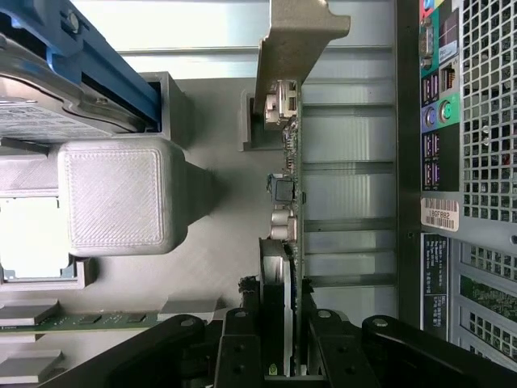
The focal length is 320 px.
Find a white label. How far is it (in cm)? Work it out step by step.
Position in the image: (440, 213)
Endpoints: (439, 199), (439, 228)
Apparent size = 228 - 199 = 29 px
True size ~ 1.7 cm
Depth = focal length * true size / apparent size = 320 * 1.7 / 29 = 18.8 cm
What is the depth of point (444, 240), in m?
0.21
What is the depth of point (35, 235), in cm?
19.8
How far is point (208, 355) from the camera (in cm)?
9.9
